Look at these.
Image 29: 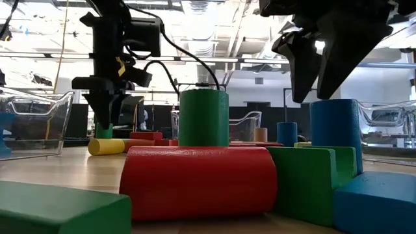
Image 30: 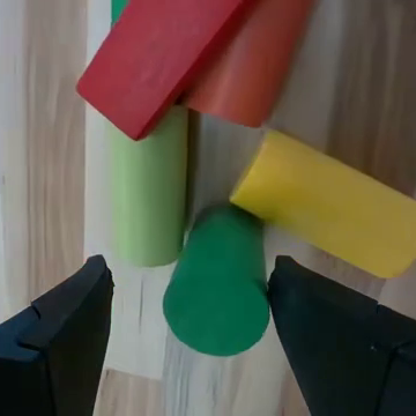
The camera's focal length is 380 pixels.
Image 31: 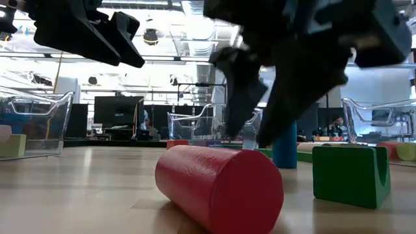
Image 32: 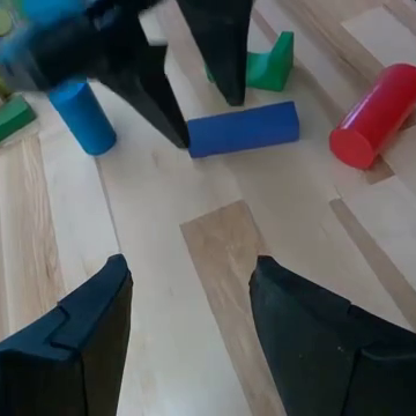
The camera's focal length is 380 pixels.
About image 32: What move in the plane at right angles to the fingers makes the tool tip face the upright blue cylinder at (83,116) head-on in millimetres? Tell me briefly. Adjust 62 millimetres left and 28 millimetres up.
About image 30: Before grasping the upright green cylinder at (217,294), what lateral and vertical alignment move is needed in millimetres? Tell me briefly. Approximately 7 millimetres right and 1 millimetre down.
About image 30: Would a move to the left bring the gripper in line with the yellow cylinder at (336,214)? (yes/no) no
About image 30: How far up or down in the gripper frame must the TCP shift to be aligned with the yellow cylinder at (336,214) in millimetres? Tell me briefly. Nudge it 14 millimetres up.
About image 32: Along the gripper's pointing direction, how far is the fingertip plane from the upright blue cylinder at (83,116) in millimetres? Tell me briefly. 177 millimetres along the approach axis.
